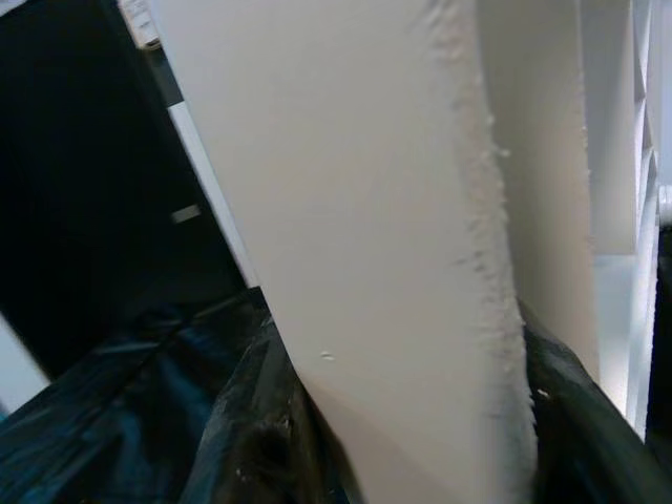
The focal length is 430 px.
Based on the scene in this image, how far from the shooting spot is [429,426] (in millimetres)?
62

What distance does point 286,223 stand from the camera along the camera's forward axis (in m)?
0.06

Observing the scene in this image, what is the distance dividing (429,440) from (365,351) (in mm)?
17

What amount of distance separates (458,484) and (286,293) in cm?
4.0

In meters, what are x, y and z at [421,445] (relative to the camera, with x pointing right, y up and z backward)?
(0.013, -0.030, -0.064)

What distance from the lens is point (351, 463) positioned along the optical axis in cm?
6.9

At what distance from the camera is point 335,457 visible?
0.07 meters

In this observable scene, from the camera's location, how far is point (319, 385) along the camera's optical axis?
0.212ft

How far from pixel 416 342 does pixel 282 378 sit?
0.02 meters

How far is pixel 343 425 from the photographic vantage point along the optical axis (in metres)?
0.07

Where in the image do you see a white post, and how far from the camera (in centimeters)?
[377,242], 5.5 centimeters

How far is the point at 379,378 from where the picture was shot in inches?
2.41

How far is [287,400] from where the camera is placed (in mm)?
62

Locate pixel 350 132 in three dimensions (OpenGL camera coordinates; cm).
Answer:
(0.2, 1.4, -5.3)

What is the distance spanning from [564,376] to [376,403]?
2.7 cm
